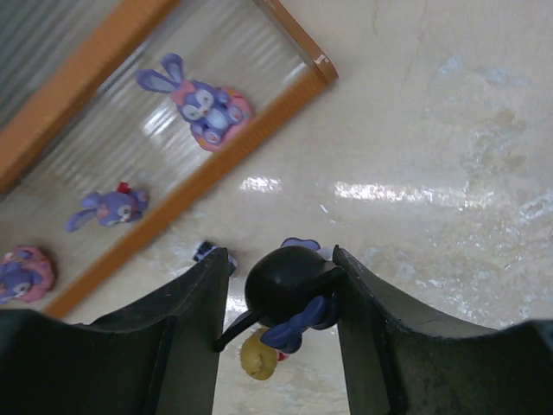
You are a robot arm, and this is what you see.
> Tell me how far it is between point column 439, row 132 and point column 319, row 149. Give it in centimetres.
10.4 cm
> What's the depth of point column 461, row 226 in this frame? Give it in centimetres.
28.2 cm
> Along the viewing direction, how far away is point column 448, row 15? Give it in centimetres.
28.7 cm
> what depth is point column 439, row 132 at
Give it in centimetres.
28.7 cm
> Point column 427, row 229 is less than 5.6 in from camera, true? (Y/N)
N
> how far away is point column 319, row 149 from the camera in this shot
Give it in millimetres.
314 mm
